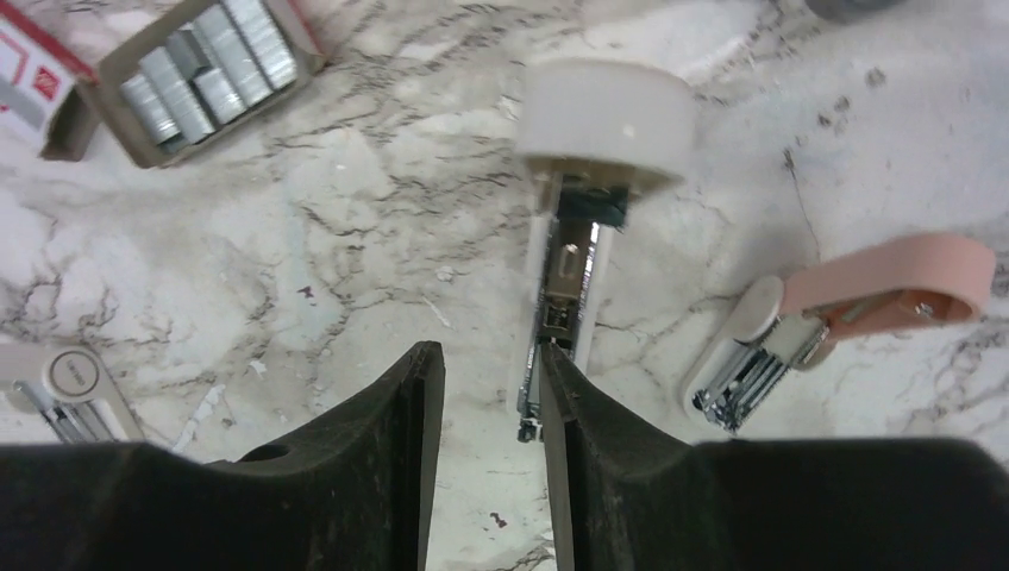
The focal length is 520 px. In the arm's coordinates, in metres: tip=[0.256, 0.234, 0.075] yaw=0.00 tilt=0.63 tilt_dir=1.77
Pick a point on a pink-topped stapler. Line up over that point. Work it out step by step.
Pink-topped stapler: pixel (913, 284)
Spot straight below the gripper: (518, 296)
Offset right in the image ≈ 0.105 m
Offset up in the image ≈ 0.024 m
Image right, in the arm's axes = (cos(yaw), sin(yaw)) = (cos(0.00), sin(0.00)) = (1.000, 0.000)
Image up, in the arm's axes = (-sin(yaw), cos(yaw)) = (0.000, 1.000)
Move = offset right × image right + offset up × image up = 0.105 × (1.000, 0.000) + 0.024 × (0.000, 1.000) = (0.105, 0.024) m
Goal = tip + move = (0.256, 0.234) + (0.105, 0.024) = (0.361, 0.258) m
Distance to move = √(0.105² + 0.024²) = 0.108 m
Lined up before moving (within 0.02 m)? 0.108 ≥ 0.02, so no
